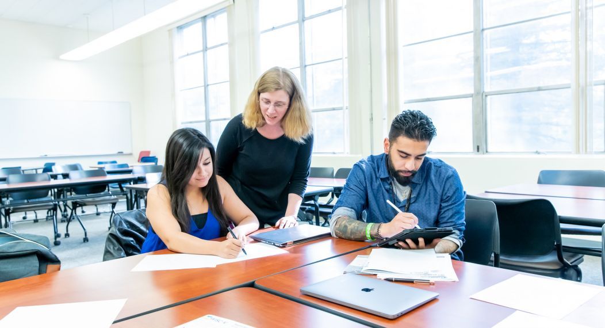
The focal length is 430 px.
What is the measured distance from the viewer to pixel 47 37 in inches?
364

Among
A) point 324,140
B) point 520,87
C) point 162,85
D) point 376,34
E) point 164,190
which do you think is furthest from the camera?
point 162,85

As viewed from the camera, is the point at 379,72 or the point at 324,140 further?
the point at 324,140

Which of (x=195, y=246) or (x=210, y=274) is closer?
(x=210, y=274)

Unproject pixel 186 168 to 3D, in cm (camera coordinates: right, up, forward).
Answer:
(-49, -2, 180)

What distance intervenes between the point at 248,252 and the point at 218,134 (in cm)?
742

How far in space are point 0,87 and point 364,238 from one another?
31.5 feet

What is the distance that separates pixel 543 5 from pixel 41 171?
9573 millimetres

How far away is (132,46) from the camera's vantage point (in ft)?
34.1

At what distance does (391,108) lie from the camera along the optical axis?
5.45m

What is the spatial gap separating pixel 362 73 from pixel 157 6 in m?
4.68

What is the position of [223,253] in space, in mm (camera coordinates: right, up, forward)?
(-275, -311, 1485)

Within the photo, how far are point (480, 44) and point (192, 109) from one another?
6.26 metres

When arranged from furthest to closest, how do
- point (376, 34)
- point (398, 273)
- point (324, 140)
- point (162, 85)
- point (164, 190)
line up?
point (162, 85), point (324, 140), point (376, 34), point (164, 190), point (398, 273)

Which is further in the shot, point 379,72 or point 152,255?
point 379,72

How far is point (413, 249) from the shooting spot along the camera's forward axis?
151 centimetres

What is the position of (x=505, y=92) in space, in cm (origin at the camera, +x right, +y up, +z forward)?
(223, 79, 470)

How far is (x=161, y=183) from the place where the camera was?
6.05ft

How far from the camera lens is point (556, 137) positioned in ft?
14.4

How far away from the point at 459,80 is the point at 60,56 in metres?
8.10

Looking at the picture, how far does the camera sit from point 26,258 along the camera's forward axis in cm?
139

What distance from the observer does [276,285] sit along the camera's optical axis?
1164 millimetres

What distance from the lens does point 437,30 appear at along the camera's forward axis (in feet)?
17.0
